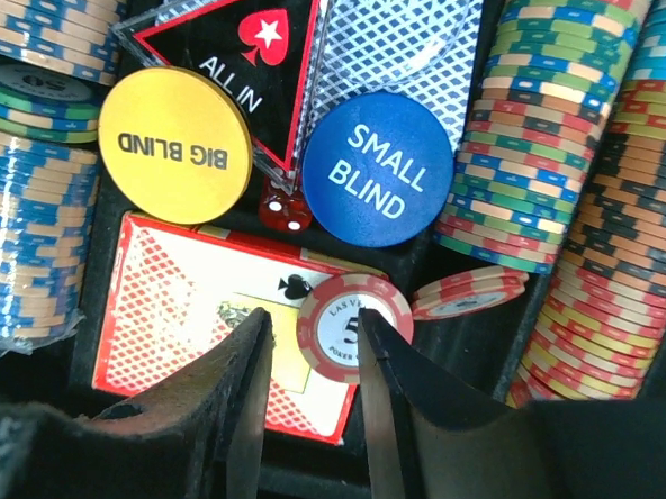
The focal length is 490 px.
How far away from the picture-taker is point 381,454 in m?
0.112

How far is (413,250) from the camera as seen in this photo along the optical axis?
0.543ft

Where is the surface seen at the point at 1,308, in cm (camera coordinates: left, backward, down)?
(9.9, -14.3, 1.8)

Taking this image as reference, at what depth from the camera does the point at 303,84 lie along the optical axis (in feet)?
0.456

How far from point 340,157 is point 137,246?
72mm

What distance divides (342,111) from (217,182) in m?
0.043

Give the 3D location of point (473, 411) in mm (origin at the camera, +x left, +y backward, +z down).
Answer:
(-21, -73, 24)

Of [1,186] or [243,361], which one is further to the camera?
[1,186]

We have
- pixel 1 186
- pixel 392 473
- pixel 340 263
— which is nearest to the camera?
pixel 392 473

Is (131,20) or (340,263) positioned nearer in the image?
(131,20)

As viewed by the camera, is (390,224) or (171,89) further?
(390,224)

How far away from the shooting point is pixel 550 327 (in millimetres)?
165

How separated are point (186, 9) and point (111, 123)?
0.040 metres

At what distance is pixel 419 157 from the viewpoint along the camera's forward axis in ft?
0.500

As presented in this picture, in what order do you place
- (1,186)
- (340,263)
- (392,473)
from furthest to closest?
(340,263)
(1,186)
(392,473)

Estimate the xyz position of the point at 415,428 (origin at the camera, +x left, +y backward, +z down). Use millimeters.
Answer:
(-13, -74, 27)

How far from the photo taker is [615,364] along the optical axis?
15.5cm

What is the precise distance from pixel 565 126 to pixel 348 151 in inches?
2.45

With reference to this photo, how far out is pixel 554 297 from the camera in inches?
6.53

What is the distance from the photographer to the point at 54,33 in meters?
0.127

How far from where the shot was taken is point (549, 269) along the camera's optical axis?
0.498 ft

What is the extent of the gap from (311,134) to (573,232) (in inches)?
3.68

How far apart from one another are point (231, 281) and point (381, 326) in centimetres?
5.9
